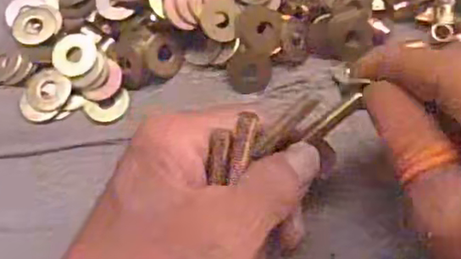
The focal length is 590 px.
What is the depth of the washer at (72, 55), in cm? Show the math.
Opposite edges: (51, 55), (99, 55)
Physical size ≈ 2.3 cm
Size in pixels = 99 − 51 = 48 px
Depth = focal length × physical size ÷ size in pixels = 590 × 2.3 ÷ 48 = 28.3 cm
